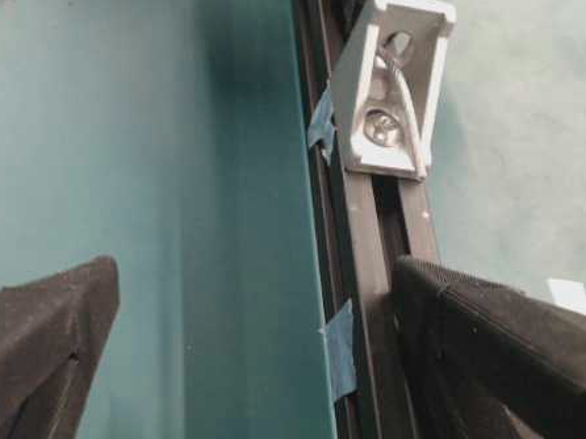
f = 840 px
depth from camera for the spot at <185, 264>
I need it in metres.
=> 0.198 metres.
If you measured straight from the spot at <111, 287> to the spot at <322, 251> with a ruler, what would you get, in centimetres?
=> 5.1 centimetres.
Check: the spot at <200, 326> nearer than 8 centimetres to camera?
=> No.
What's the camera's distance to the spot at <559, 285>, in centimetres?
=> 23.1 centimetres.
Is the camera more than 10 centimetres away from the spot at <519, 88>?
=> Yes.
